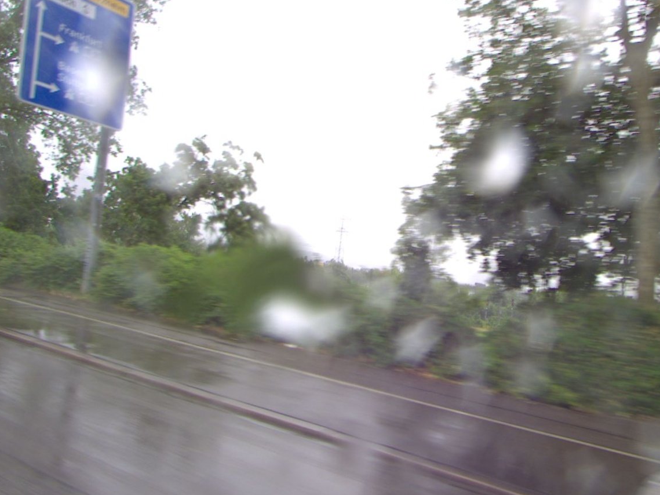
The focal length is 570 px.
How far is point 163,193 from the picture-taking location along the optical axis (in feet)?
79.4

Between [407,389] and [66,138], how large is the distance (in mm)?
23450

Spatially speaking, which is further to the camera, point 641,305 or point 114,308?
point 114,308

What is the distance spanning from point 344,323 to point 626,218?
258 inches

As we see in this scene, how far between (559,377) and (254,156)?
2092 centimetres

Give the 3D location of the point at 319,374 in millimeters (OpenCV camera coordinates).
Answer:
(-151, 1900, 8824)

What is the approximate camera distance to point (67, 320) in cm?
1607

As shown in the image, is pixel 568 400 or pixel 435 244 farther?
pixel 435 244

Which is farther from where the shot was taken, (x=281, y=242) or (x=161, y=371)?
(x=281, y=242)

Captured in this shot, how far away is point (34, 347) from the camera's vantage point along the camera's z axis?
348 inches

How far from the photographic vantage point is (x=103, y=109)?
631 inches

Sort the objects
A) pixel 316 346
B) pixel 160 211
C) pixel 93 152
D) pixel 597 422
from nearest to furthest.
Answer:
pixel 597 422 → pixel 316 346 → pixel 160 211 → pixel 93 152

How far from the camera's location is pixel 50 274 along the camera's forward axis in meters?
17.1

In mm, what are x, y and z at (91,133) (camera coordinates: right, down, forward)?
(-10104, -4651, 25990)

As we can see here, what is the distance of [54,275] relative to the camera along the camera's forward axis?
16985 mm

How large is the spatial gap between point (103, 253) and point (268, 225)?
411 inches

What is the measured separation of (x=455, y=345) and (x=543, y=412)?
9.17 feet

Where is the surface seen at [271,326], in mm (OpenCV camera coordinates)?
(-1178, 1556, 11782)

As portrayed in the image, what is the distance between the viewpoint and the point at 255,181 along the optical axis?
2675 centimetres

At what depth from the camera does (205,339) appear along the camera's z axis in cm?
1110

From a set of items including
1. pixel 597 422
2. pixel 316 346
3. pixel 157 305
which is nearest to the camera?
pixel 597 422

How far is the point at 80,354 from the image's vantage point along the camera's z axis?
839cm

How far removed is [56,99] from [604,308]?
13.5m
